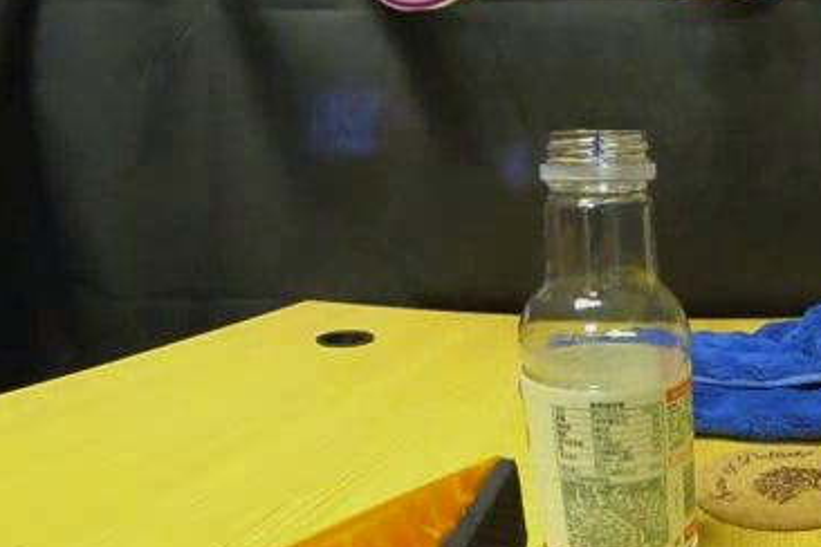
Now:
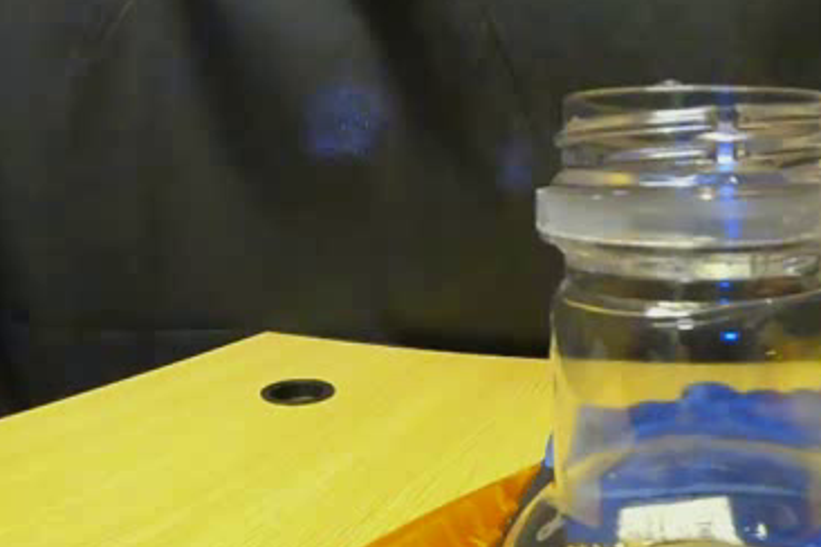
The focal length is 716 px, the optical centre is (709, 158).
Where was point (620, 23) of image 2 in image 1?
[594, 55]
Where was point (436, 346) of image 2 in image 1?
[450, 306]
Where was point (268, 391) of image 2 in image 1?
[320, 338]
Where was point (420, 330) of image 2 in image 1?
[438, 294]
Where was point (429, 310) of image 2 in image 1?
[446, 277]
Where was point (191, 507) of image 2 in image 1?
[274, 408]
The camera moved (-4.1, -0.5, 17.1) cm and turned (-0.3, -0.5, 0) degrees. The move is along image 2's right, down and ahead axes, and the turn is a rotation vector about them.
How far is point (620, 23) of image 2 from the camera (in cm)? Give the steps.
Same point in image 1: (594, 55)
Lens distortion: too large to triangulate
Depth by eye ≈ 53.8 cm
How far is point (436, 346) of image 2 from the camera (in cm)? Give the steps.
Same point in image 1: (450, 306)
Lens distortion: too large to triangulate
Depth by eye ≈ 58.0 cm
